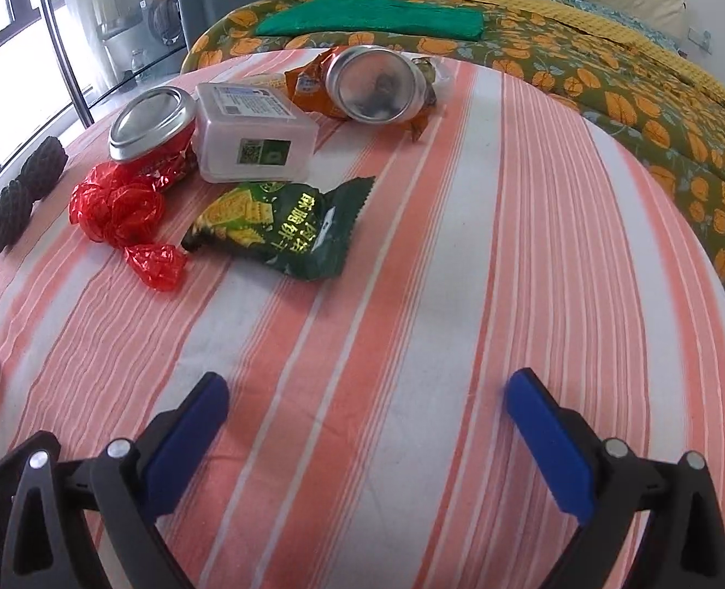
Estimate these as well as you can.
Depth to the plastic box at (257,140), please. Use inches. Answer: 5.6 in
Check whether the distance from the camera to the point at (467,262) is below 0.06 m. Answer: no
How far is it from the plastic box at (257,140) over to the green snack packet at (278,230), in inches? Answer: 2.0 in
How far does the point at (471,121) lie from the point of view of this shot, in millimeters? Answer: 213 mm
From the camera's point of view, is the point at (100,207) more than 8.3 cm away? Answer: yes
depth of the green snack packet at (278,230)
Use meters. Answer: 0.133 m
